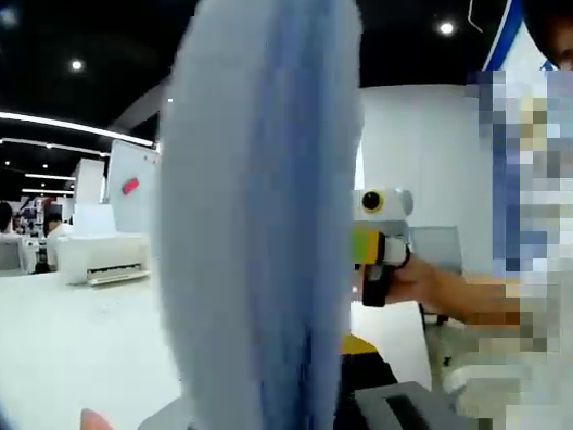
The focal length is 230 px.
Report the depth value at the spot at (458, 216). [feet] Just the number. 6.5
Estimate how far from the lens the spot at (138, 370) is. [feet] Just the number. 0.6
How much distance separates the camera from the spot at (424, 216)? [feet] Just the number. 7.2
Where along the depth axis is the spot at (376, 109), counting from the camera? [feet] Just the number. 8.1
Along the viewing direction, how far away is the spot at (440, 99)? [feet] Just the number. 6.8
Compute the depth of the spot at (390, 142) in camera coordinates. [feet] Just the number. 7.8
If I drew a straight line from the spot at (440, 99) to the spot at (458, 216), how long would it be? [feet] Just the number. 4.7
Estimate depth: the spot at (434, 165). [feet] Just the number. 7.0
